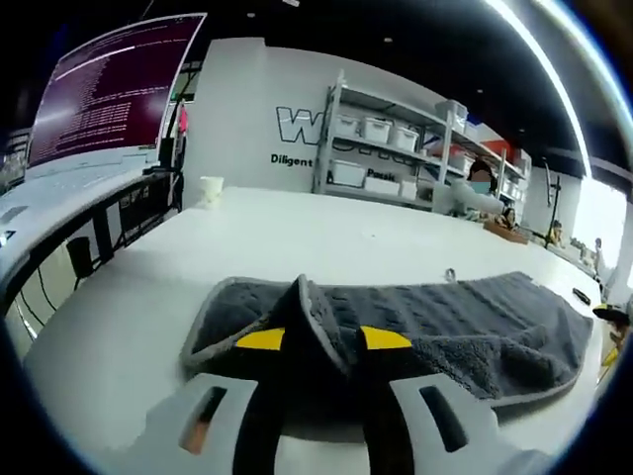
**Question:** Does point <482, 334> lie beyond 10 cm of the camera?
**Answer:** yep

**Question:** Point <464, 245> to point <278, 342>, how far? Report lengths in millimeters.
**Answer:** about 642 mm

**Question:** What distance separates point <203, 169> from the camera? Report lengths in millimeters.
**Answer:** about 2175 mm

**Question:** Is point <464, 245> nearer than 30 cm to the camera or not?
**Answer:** nope

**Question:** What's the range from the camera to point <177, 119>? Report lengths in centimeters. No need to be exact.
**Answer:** about 164 cm

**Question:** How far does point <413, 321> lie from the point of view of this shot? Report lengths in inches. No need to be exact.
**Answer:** about 8 in

